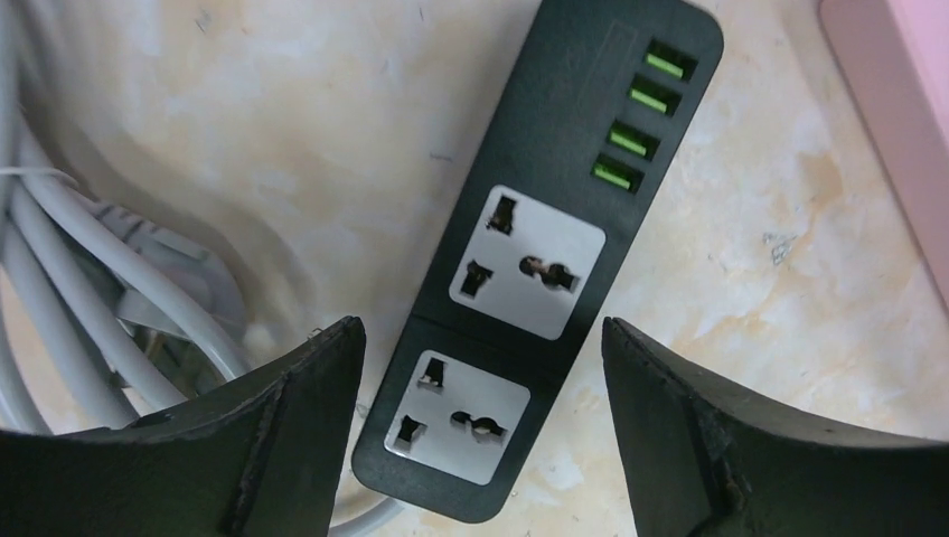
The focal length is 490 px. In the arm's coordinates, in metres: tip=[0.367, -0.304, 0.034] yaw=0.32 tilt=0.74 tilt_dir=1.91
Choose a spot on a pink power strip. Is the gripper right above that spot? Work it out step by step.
Pink power strip: pixel (888, 34)
Going straight down, the gripper lands at: (482, 331)
Gap right in the image ≈ 0.110 m
Gap up in the image ≈ 0.085 m
Image right, in the arm's axes = (cos(yaw), sin(yaw)) = (cos(0.32), sin(0.32)) = (0.949, 0.315)
Image up, in the arm's axes = (-sin(yaw), cos(yaw)) = (-0.315, 0.949)
Move = gap right * image right + gap up * image up = 0.110 * (0.949, 0.315) + 0.085 * (-0.315, 0.949) = (0.078, 0.115) m
Target = tip + move = (0.367, -0.304) + (0.078, 0.115) = (0.445, -0.189) m
Distance to move = sqrt(0.078^2 + 0.115^2) = 0.139 m
Lined up (within 0.02 m)? 0.139 >= 0.02, so no
